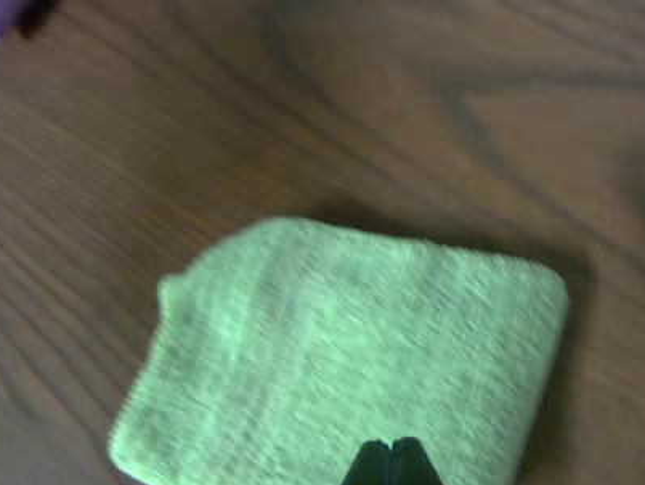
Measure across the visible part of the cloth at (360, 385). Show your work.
Real size ≈ 15.1 cm
Edge pixels: (156, 332), (529, 430)
Size in pixels = √((529 − 156)² + (430 − 332)²) = 386 px
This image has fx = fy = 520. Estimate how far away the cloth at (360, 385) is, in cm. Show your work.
Distance from the camera = focal length × real size ÷ size in pixels = 520 × 15.1 ÷ 386 = 20.3 cm
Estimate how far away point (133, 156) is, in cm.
28.5
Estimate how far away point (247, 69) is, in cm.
27.6
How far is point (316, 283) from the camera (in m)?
0.203
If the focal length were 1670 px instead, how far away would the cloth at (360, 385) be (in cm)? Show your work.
Distance from the camera = focal length × real size ÷ size in pixels = 1670 × 15.1 ÷ 386 = 65.3 cm
